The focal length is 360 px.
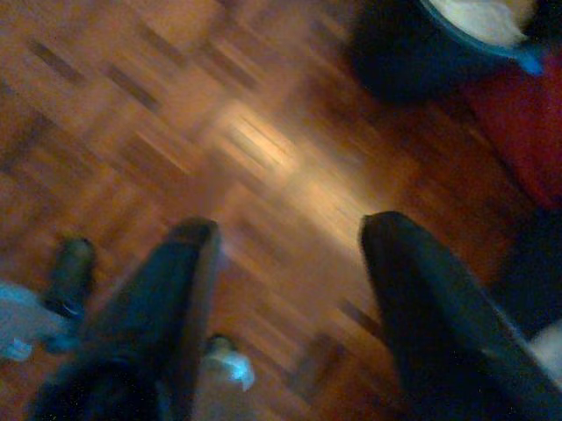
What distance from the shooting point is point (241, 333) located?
656 millimetres

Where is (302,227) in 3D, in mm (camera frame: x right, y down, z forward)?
(52, 39, 689)

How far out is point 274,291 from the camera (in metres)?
0.675

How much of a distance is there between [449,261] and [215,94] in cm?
67.8

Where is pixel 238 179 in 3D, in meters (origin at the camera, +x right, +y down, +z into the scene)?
(-0.072, -0.055, 0.682)

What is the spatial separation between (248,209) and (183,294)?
2.030ft

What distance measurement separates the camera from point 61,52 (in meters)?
0.655

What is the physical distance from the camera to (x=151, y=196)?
0.663m

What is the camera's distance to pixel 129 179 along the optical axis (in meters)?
0.659

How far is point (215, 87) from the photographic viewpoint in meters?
0.688

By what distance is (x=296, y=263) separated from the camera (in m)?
0.683

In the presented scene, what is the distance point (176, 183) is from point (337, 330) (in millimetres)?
422

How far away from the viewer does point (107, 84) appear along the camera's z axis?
0.662m

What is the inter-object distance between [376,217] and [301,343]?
0.632 meters

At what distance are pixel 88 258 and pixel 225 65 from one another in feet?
1.454

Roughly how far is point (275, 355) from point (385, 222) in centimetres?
63.4

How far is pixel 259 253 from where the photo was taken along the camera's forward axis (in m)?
0.676

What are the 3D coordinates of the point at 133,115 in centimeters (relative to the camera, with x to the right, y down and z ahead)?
(-26.7, -17.4, 66.5)
